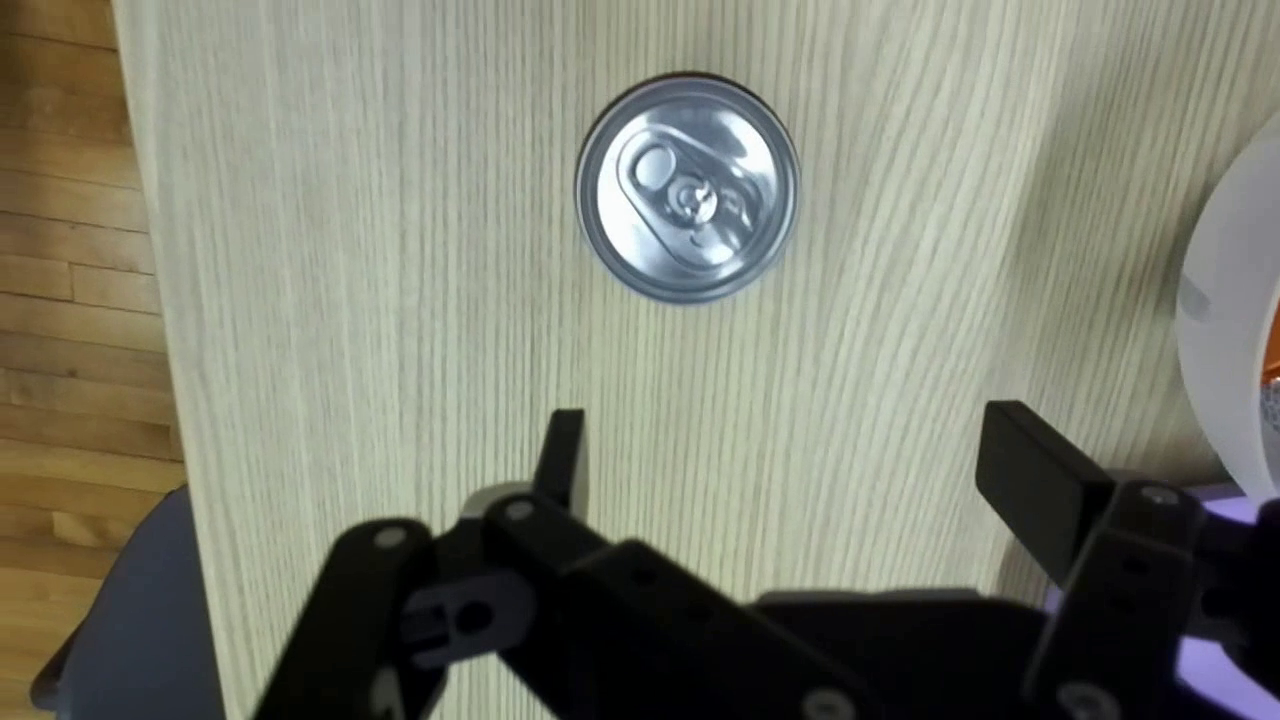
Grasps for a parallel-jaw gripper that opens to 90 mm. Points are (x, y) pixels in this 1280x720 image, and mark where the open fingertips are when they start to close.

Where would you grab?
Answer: [[557, 234], [813, 131]]

